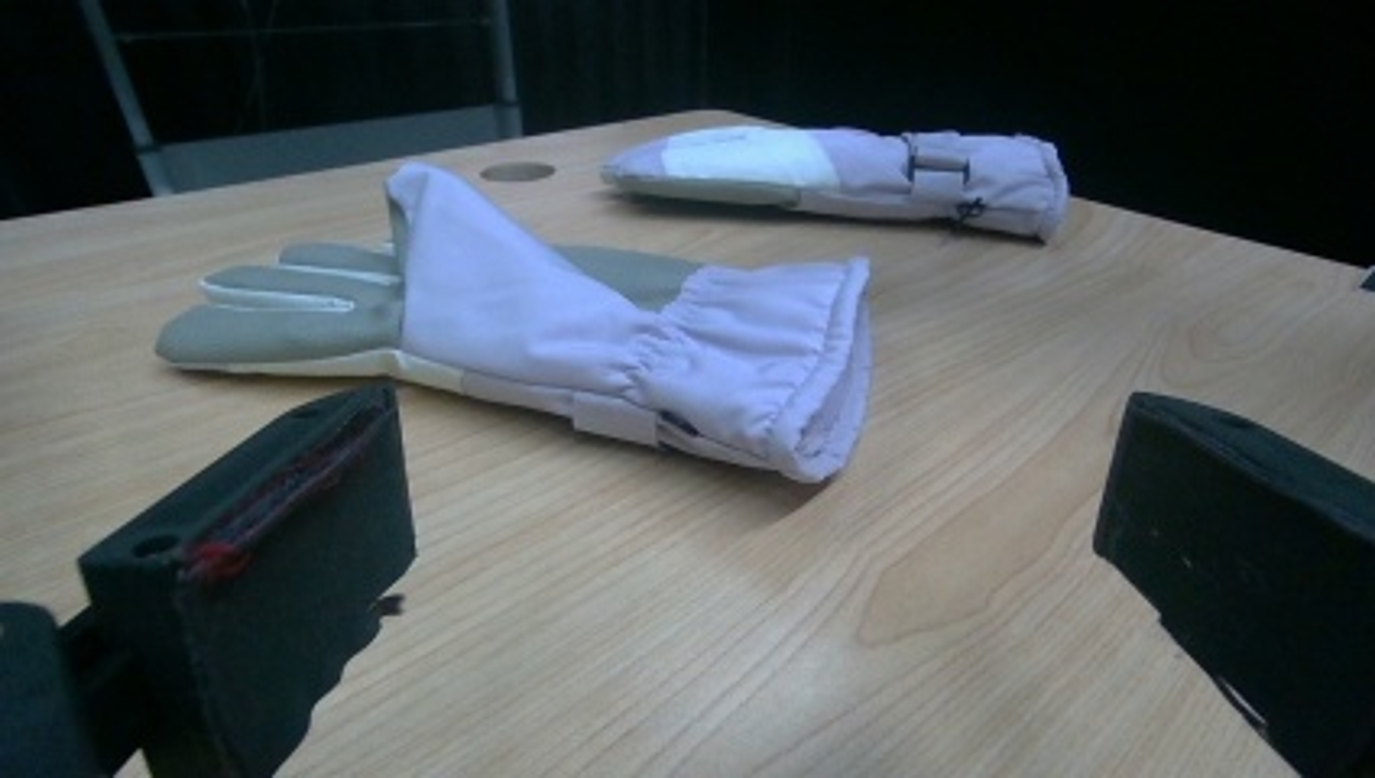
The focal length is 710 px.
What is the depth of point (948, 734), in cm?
13.9
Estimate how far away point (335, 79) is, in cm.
137.6
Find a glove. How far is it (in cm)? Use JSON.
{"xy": [987, 183], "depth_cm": 36.5}
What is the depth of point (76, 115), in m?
1.217
